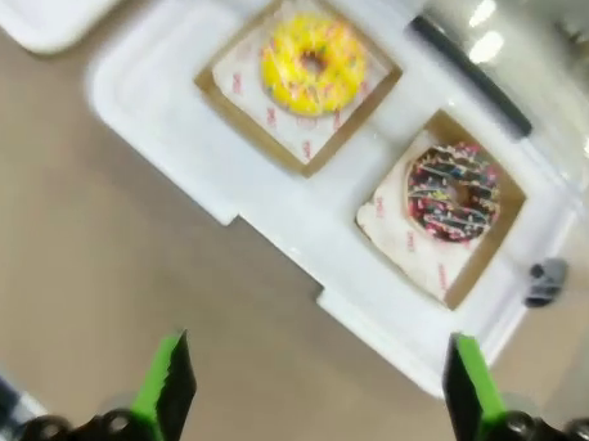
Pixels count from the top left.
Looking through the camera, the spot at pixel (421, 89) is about 43.7 centimetres away.
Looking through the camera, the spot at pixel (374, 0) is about 43.5 centimetres away.
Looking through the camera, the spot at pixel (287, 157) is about 40.4 centimetres away.
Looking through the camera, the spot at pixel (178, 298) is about 39.4 centimetres away.
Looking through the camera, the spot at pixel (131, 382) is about 38.3 centimetres away.
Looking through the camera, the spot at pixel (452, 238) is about 40.4 centimetres away.
